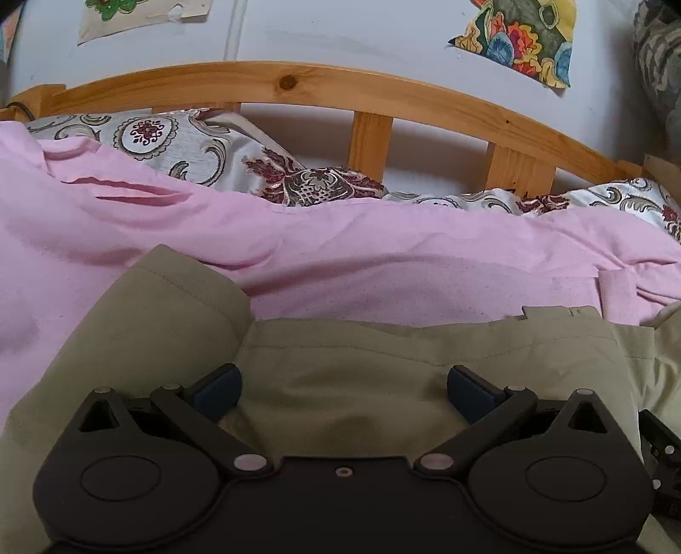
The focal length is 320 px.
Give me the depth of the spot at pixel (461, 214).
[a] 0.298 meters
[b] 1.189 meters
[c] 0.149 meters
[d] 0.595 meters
[a]
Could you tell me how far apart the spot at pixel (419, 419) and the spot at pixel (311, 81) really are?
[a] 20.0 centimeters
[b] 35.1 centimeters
[b]
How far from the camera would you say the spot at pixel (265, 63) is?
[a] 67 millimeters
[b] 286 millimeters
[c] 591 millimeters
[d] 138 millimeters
[b]
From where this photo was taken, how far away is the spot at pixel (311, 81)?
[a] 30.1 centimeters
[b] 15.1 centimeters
[a]
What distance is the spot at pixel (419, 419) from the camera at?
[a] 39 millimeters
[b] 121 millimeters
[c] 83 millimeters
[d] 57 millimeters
[b]
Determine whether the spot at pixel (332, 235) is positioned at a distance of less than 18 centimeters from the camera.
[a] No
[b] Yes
[a]
